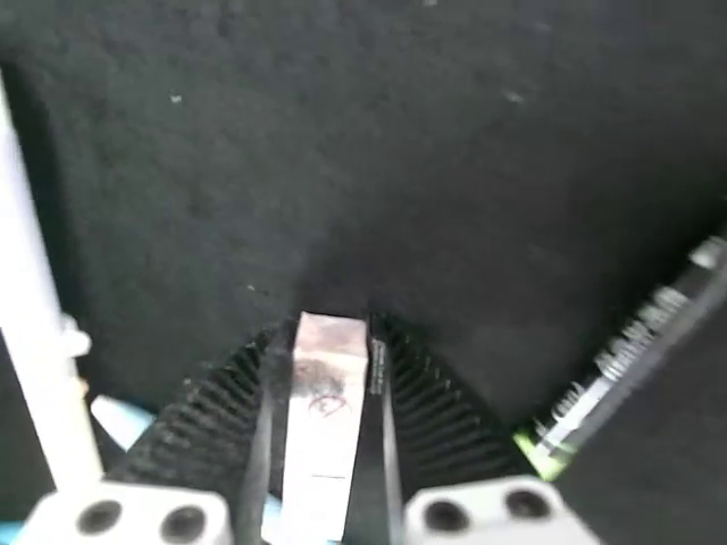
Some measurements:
Depth estimate for the black bench near (454,136), please. Round it. Tell me briefly. The z-distance from the camera to the black bench near (454,136) is 0.10 m.
How much extra depth does pixel (540,442) have over pixel (138,41)? Round it. Tell me briefly. Subtracting the depth of pixel (138,41) from that of pixel (540,442) gives 0.04 m.
Can you tell how far the small pale block near (324,421) is from the camera? Round it. Tell me briefly. The small pale block near (324,421) sits 0.12 m from the camera.
